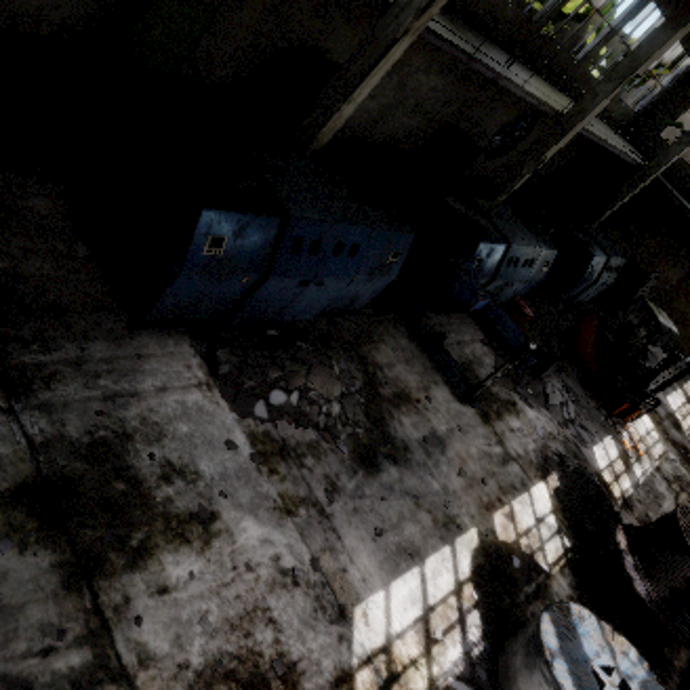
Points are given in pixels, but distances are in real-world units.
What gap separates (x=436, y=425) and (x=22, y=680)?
7.99 m

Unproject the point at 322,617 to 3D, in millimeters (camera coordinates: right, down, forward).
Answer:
(-284, 2936, 7418)

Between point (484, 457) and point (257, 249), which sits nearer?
point (257, 249)

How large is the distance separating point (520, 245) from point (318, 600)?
34.5 ft

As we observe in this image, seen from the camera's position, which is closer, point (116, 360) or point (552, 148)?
point (116, 360)

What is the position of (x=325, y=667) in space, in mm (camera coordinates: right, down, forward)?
(-248, 3287, 7026)

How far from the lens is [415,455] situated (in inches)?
423

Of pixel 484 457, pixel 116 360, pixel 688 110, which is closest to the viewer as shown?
pixel 116 360

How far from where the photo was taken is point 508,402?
47.5ft

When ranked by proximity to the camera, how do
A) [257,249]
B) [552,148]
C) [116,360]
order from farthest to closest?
1. [552,148]
2. [257,249]
3. [116,360]

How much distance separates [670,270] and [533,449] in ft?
62.5

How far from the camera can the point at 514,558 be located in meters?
10.8

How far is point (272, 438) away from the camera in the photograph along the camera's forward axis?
8638 millimetres

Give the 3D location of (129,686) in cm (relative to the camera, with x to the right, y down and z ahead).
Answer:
(-180, 281, 549)

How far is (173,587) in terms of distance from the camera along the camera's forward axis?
20.8 ft

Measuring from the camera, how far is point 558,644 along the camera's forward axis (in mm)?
8470

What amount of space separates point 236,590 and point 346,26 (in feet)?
39.3

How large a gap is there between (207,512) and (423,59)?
13.7m

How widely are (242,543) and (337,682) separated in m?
1.66

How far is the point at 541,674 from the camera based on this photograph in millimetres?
8157

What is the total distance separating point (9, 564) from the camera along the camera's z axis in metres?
5.37

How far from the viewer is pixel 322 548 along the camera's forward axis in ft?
26.5
